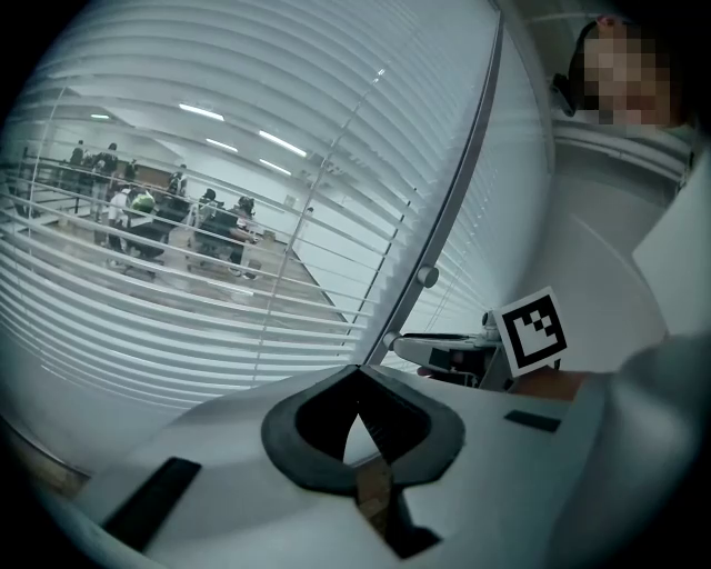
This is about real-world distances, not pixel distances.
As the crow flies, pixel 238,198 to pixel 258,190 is 22 mm.
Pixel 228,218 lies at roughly 141 mm from the camera.
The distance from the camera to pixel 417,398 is 62 mm.
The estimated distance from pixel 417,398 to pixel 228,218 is 211 mm.
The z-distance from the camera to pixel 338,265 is 225 mm.
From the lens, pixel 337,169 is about 171 mm away.
